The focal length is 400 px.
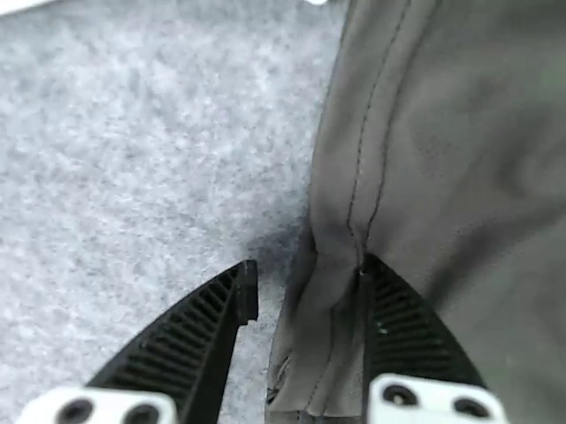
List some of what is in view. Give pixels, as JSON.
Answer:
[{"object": "cloth", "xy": [442, 132]}]

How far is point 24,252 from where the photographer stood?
0.329 feet

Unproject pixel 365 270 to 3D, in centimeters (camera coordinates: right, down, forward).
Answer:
(2.5, 1.7, 10.8)

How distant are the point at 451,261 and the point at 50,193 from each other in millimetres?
104

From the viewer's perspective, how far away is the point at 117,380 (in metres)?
0.080

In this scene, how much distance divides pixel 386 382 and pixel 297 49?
0.066m

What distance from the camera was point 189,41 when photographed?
7.9 centimetres

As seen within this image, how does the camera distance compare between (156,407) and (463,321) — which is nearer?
(156,407)

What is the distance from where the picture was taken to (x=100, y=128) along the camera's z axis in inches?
3.40

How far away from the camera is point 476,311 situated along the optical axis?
0.118 metres

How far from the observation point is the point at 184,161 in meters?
0.091

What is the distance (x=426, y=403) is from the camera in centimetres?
7.0

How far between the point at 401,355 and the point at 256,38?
7.1 centimetres

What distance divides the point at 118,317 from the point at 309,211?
0.202ft

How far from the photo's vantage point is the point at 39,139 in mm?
87

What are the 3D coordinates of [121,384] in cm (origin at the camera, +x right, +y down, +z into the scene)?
(-2.9, 3.5, 7.9)

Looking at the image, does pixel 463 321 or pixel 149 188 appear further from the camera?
pixel 463 321

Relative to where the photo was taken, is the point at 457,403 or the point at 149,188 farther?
the point at 149,188
